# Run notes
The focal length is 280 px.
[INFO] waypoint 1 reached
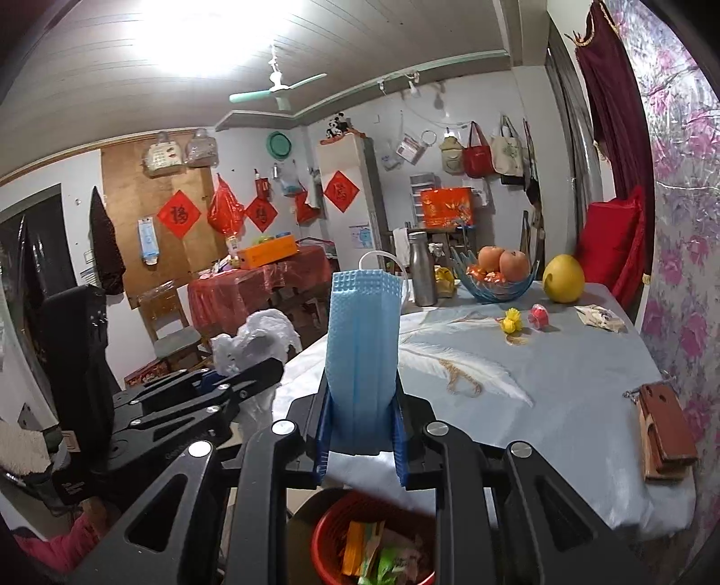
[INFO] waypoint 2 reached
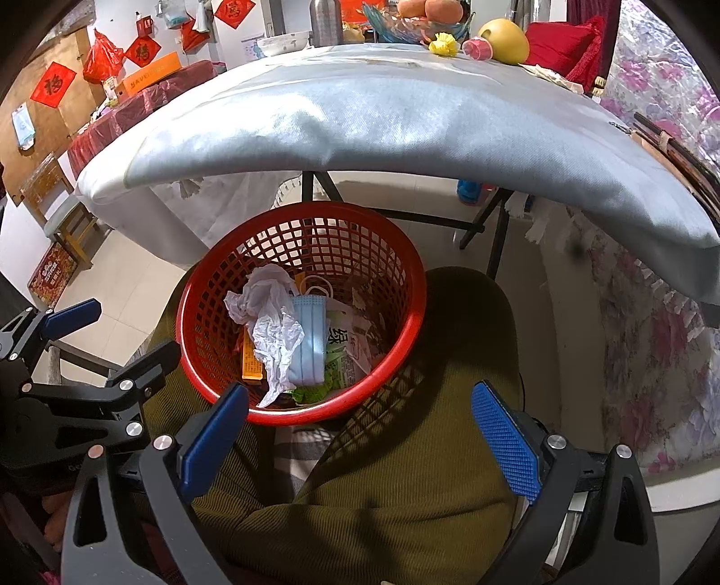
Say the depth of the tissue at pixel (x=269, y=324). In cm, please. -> 21.1 centimetres
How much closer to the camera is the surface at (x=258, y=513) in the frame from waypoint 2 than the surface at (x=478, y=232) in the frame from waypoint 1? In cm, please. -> 227.0 centimetres
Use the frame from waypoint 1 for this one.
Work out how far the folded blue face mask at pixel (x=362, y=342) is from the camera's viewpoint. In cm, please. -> 10.0 centimetres
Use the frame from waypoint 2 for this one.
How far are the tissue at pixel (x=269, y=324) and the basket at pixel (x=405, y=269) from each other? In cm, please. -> 11.6 centimetres
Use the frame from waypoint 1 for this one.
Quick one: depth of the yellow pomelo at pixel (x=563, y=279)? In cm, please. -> 56.5 centimetres
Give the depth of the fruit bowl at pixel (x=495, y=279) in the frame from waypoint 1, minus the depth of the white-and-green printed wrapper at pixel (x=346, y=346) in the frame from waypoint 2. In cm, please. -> 41.5 centimetres
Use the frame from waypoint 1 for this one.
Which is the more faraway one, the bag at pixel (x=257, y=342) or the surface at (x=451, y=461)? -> The bag at pixel (x=257, y=342)
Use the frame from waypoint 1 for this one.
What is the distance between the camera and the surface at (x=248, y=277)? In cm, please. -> 164.5 centimetres
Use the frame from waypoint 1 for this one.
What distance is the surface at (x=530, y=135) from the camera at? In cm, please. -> 168.1 centimetres
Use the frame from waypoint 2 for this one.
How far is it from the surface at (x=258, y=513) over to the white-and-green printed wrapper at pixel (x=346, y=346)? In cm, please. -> 15.8 centimetres
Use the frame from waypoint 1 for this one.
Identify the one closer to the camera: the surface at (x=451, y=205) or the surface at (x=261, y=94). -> The surface at (x=261, y=94)
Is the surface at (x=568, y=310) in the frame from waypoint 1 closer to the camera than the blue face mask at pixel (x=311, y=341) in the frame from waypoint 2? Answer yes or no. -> No
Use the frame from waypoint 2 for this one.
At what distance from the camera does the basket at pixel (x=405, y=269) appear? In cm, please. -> 21.7 centimetres
